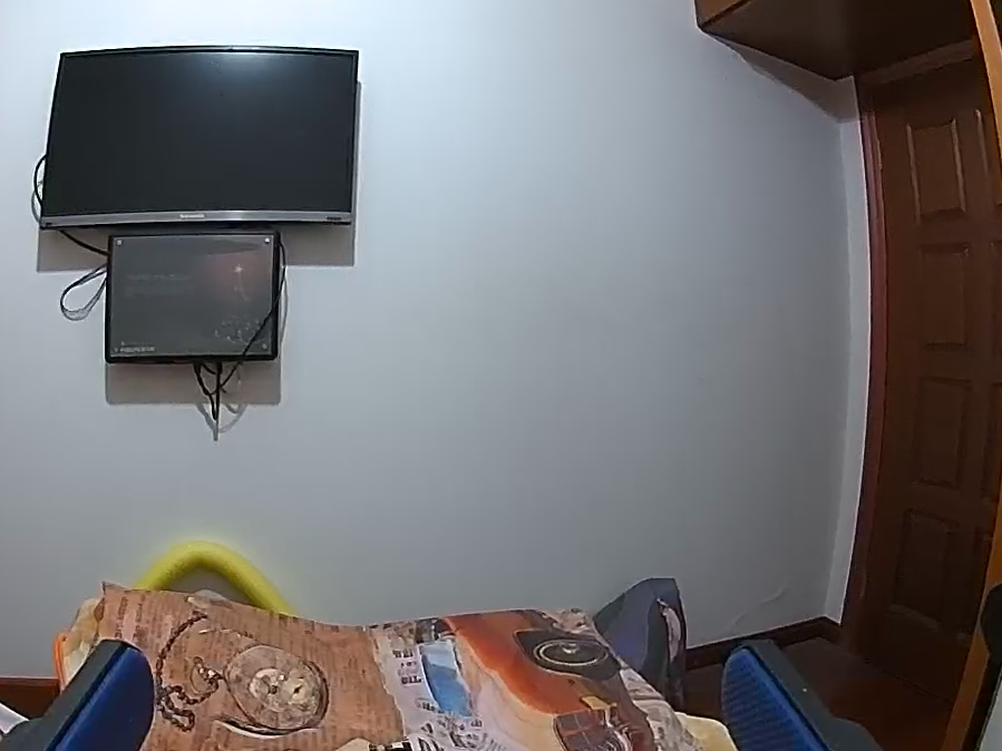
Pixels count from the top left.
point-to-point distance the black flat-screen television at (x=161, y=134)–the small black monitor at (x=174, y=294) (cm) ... 38
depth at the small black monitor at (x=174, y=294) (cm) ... 139
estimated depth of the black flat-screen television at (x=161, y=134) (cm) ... 133
